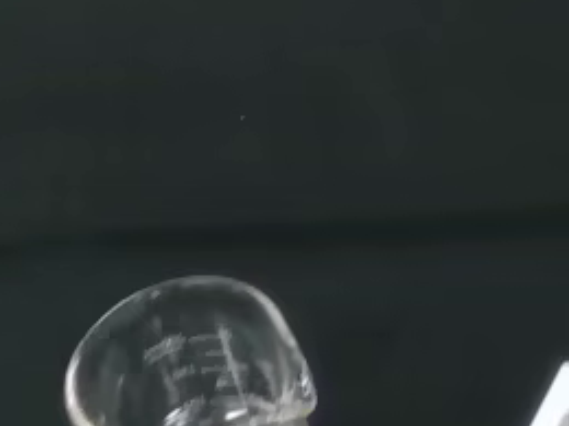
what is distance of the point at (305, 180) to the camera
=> 23.6 inches.
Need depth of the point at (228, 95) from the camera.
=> 25.5 inches.
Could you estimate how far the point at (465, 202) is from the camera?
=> 22.6 inches.
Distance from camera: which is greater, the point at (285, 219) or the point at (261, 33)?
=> The point at (261, 33).
